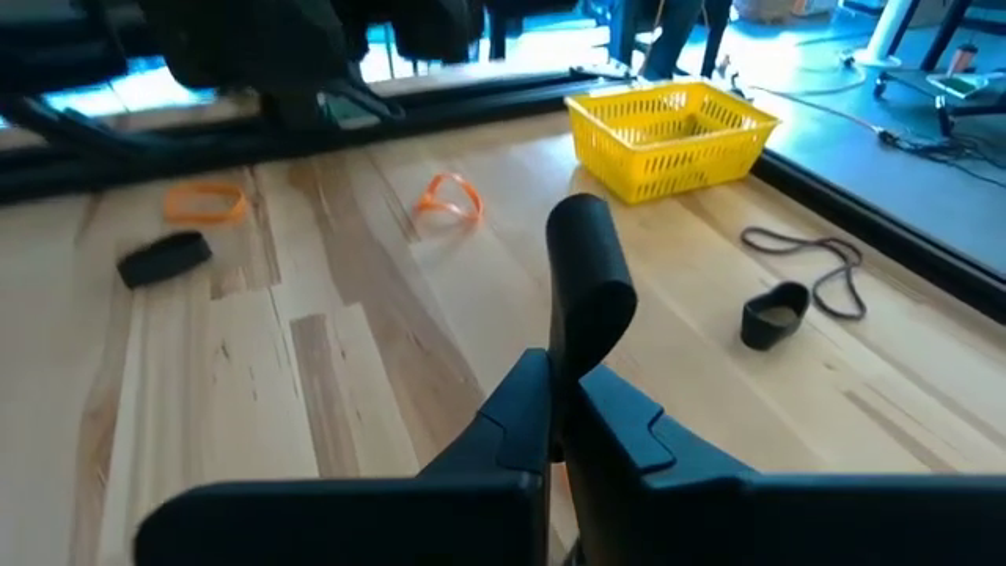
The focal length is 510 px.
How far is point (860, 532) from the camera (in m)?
0.035
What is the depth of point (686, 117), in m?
0.504
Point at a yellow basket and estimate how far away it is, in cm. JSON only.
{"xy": [645, 154], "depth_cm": 38.1}
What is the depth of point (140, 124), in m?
0.472
